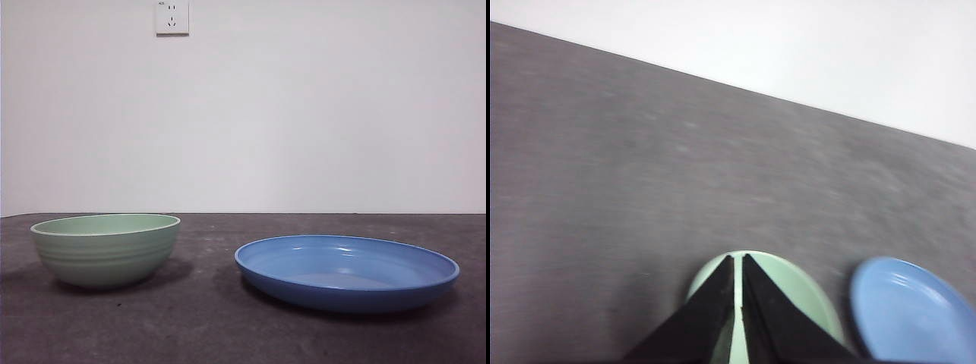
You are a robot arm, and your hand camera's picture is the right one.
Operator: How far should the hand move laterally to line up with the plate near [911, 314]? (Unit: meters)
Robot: right by 0.210 meters
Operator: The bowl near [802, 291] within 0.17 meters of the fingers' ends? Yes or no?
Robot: no
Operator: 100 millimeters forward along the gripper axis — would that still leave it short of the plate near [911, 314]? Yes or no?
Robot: yes
